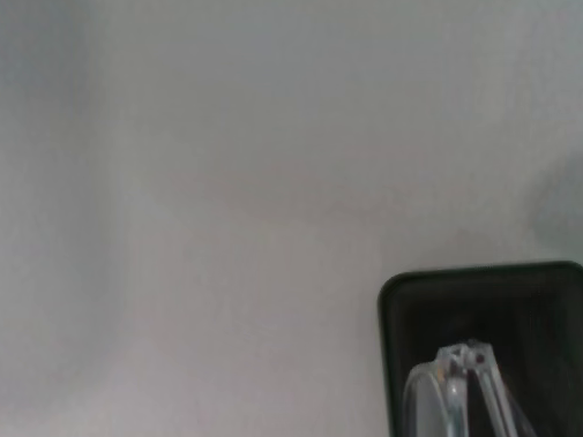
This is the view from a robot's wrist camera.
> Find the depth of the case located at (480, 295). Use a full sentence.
The estimated depth of the case located at (480, 295) from the camera is 0.221 metres.
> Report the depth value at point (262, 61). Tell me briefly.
The photo places point (262, 61) at a depth of 0.257 metres.
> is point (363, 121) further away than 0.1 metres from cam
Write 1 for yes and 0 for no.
1
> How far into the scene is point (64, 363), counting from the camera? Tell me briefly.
The range from the camera to point (64, 363) is 0.241 metres.
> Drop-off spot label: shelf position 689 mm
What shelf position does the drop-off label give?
The label gives a shelf position of 689 mm.
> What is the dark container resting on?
The dark container is on a plain pale grey surface.
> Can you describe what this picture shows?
A dark, round-cornered container sits at the lower right of a plain pale grey surface, with a clear, shiny object in front of or inside it.
